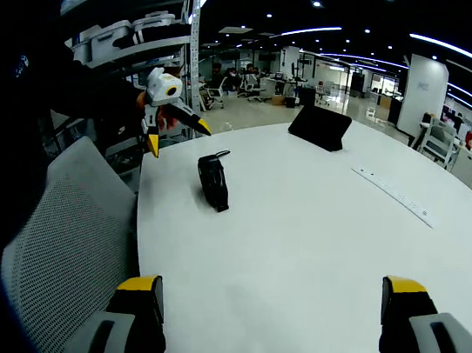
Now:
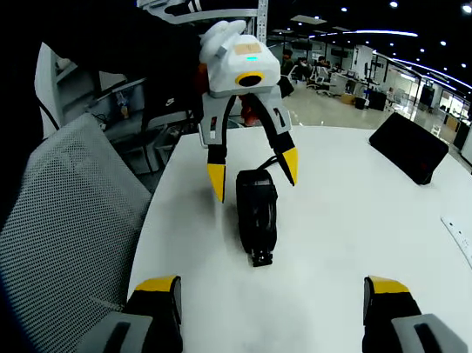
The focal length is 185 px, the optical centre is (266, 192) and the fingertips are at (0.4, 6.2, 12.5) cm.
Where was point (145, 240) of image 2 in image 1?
[142, 227]
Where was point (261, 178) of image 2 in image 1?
[212, 158]
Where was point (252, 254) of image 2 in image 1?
[216, 204]
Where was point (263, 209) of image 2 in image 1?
[216, 172]
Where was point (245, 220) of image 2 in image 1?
[208, 182]
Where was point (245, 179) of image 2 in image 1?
[203, 160]
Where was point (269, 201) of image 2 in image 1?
[219, 168]
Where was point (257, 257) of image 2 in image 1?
[218, 205]
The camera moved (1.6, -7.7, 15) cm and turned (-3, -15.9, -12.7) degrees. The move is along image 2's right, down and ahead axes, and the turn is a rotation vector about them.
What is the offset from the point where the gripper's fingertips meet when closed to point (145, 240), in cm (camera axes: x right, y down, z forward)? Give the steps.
In image 1: (142, 227)
Lens distortion: too large to triangulate
Estimated depth ≈ 22.8 cm
Right of the camera ≈ -18.0 cm
Down from the camera ≈ 7.2 cm
From the fingertips = (right, down, depth) − fingertips = (-18.0, 7.2, 22.8) − (0.4, 6.2, 12.5) = (-18.4, 1.0, 10.3) cm
Between the fingers? no
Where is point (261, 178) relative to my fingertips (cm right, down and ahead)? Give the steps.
In image 1: (212, 158)
Lens distortion: small
Corrected for the turn = (212, 158) rotated by (3, 15.9, 12.7) degrees = (274, 144)
Disparity in y = 144 − 178 = -34 px
Pixels from centre = 144 − 192 = -48 px
Depth = (focal length × move down − pixels from centre × move ahead) / disparity = (185 × (-7.7) − (-48) × 15) / (-34) = (-1424.5 − (-720)) / (-34) = -704.5 / (-34) = 20.7 cm
Right of the camera = (x − centre x) × depth / focal length = (261 − 266) × 20.7 / 185 = -0.6 cm
Down from the camera = (y − centre y) × depth / focal length = (178 − 192) × 20.7 / 185 = -1.6 cm
From the fingertips = (right, down, depth) − fingertips = (-0.6, -1.6, 20.7) − (0.4, 6.2, 12.5) = (-1.0, -7.8, 8.2) cm
Between the fingers? no
